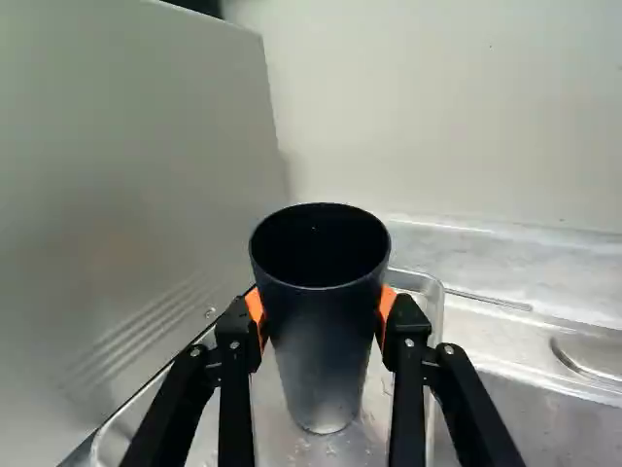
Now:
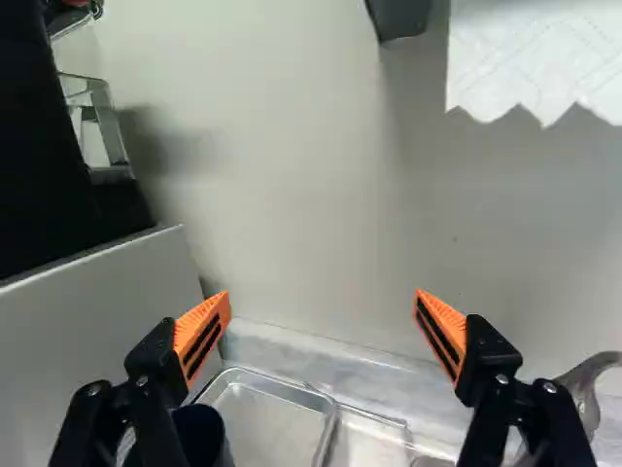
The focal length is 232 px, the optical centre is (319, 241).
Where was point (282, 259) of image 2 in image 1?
[379, 101]
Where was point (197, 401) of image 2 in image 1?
hidden
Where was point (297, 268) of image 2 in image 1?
[399, 111]
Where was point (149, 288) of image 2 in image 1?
[228, 98]
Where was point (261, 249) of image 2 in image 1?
[351, 91]
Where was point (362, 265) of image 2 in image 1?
[502, 86]
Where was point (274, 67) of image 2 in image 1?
out of view
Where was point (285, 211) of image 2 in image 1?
[395, 17]
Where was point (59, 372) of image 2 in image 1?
[129, 148]
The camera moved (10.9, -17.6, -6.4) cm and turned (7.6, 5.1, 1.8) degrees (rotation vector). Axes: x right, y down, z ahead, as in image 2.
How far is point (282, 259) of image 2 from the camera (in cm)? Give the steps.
In image 1: (379, 101)
Lens distortion: small
Corrected for the turn = (379, 101) rotated by (-7.6, -5.1, -1.8) degrees = (351, 141)
Parallax in y = 141 − 259 = -118 px
Pixels from centre = 141 − 241 = -100 px
Depth = (focal length × move down − pixels from centre × move ahead) ÷ parallax = (232 × (-17.6) − (-100) × (-6.4)) ÷ (-118) = (-4083.2 − 640) ÷ (-118) = -4723.2 ÷ (-118) = 40.0 cm
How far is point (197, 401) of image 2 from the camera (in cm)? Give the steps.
In image 1: hidden, so can't triangulate
Estimated depth ≈ 40.0 cm
